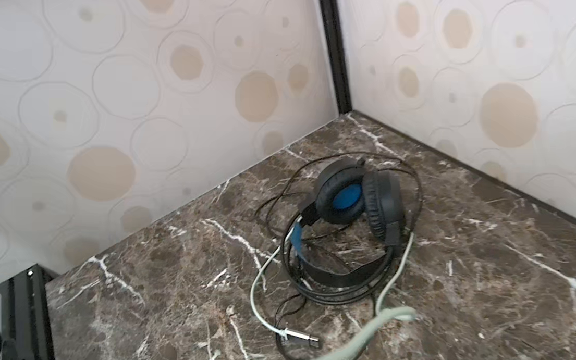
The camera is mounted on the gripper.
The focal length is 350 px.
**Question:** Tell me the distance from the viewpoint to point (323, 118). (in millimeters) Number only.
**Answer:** 945

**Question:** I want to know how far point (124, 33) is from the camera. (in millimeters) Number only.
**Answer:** 673

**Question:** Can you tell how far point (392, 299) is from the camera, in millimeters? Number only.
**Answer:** 457

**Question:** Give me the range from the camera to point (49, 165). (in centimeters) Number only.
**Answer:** 69.0

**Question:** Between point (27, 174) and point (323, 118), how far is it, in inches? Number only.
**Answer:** 23.9

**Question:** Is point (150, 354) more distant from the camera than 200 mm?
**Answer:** Yes

